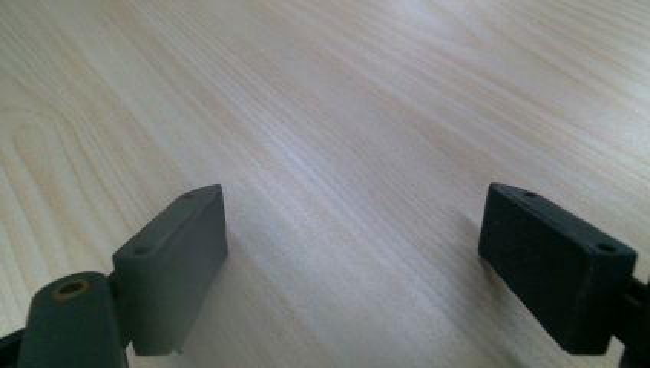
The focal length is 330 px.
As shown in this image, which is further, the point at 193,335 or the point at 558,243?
the point at 193,335

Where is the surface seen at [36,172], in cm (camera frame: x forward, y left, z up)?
(11.9, 10.3, 0.4)

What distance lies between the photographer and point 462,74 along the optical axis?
0.142 meters

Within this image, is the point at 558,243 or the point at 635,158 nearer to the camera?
the point at 558,243

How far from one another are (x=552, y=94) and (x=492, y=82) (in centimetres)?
2.4

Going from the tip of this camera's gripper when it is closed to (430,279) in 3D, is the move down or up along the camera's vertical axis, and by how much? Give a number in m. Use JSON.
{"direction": "down", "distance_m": 0.023}

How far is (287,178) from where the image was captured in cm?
11.8

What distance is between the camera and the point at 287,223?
0.110 m

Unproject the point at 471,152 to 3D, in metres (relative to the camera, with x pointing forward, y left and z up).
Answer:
(0.123, -0.054, 0.011)

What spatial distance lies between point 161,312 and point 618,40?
20.7 centimetres

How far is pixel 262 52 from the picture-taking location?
14.8 cm

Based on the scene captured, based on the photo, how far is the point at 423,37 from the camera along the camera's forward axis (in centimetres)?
15.3

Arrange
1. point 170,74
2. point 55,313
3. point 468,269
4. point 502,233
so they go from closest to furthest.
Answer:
point 55,313 < point 502,233 < point 468,269 < point 170,74

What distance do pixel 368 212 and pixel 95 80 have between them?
0.128 metres

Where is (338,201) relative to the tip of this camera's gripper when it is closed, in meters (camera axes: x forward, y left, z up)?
(0.001, 0.004, 0.000)

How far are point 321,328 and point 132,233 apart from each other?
0.068 m

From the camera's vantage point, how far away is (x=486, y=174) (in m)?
0.118

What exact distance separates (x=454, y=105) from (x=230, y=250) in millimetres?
101

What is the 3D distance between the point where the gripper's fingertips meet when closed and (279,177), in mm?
27

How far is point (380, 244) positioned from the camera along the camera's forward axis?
106 mm

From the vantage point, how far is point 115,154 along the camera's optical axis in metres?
0.123

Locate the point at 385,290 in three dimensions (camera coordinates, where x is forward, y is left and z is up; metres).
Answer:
(0.099, -0.018, -0.032)

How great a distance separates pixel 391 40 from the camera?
0.498 feet

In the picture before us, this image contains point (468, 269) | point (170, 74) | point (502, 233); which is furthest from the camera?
point (170, 74)

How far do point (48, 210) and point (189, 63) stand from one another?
3.07 inches

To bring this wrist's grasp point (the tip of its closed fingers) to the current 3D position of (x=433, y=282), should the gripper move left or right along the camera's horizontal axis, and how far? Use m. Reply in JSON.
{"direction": "right", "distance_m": 0.024}
